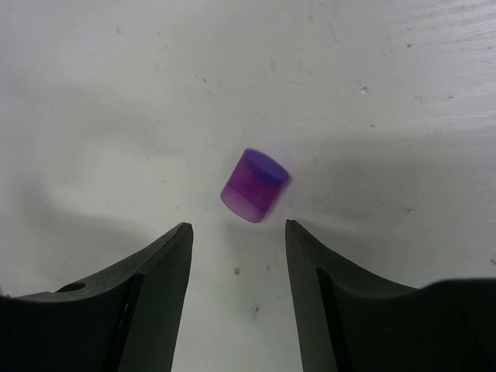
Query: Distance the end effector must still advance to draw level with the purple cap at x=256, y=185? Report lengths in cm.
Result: That'd be 2.4 cm.
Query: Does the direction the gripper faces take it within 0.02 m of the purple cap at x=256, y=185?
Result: yes
